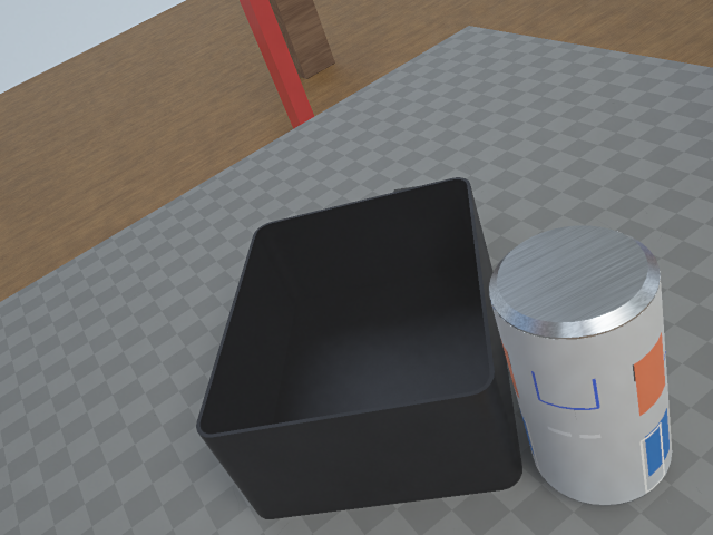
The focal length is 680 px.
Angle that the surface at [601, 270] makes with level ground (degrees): 0°
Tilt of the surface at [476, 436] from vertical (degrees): 0°
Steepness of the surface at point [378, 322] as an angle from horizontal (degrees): 0°
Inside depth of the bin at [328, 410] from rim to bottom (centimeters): 7.3 cm
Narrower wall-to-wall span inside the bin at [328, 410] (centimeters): 14.6 cm
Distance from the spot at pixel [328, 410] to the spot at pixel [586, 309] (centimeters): 20.9 cm
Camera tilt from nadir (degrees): 54°
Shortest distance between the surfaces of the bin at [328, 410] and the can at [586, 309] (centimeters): 0.6 cm
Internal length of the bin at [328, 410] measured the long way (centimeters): 17.8 cm
